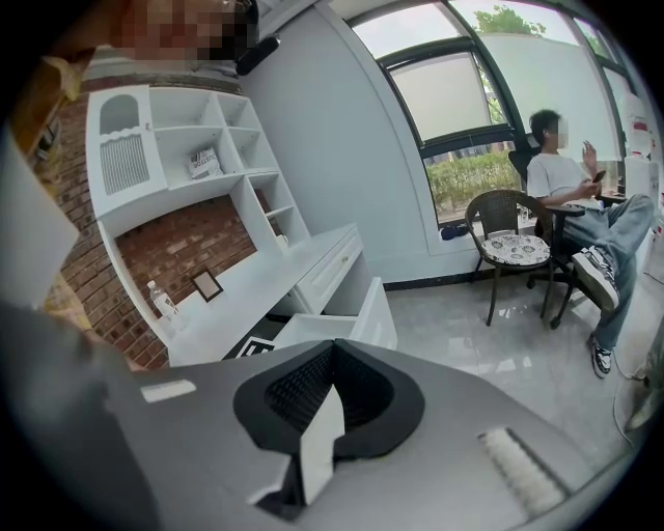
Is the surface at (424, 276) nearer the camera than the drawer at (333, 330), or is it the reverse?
drawer at (333, 330)

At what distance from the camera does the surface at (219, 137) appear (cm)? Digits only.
62.8

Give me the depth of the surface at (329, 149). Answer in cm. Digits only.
99.6

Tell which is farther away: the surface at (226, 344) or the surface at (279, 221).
surface at (279, 221)

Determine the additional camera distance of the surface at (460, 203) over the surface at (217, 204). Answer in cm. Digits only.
24.3

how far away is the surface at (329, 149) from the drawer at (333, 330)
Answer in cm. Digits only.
116.2

